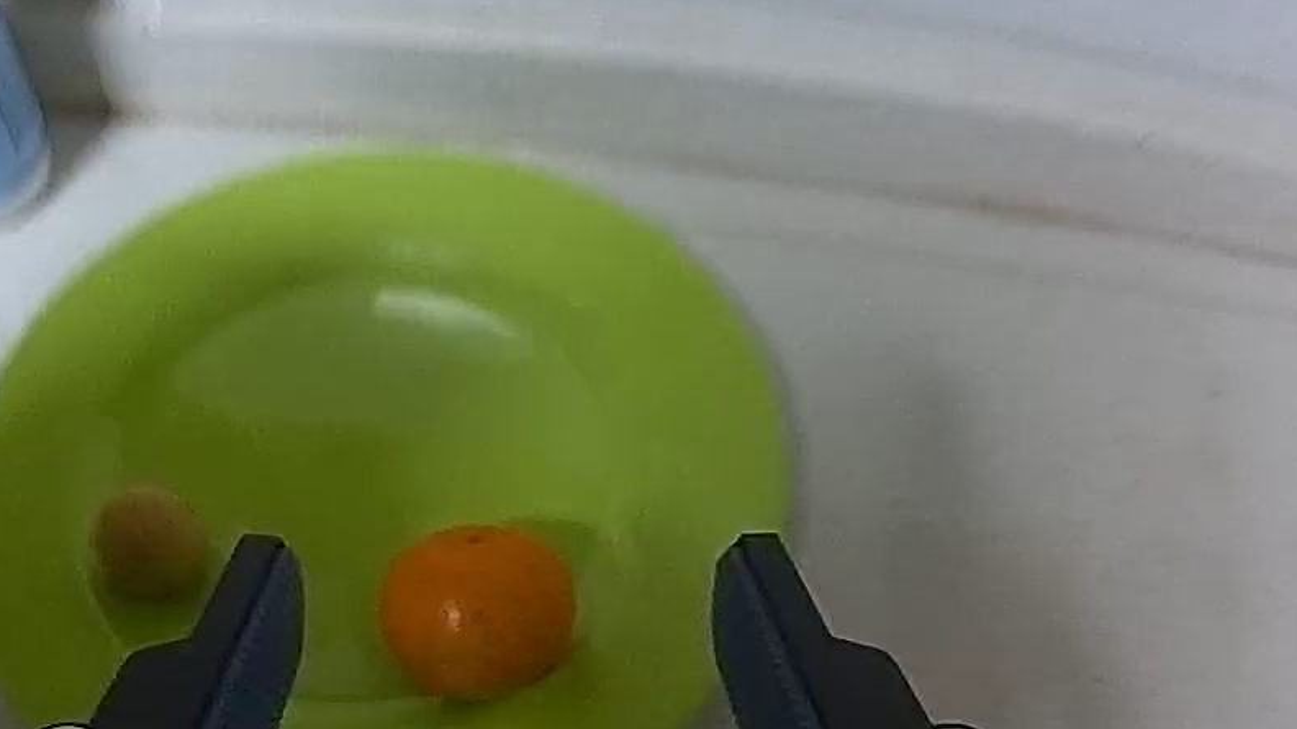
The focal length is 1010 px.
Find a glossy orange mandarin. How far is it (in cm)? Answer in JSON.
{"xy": [479, 610], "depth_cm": 20.1}
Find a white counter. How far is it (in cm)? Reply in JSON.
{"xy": [1068, 470], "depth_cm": 25.7}
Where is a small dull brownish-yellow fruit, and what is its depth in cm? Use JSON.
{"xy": [151, 539], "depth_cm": 22.8}
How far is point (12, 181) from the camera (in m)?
0.333
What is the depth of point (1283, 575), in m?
0.224
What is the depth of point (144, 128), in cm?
38.1
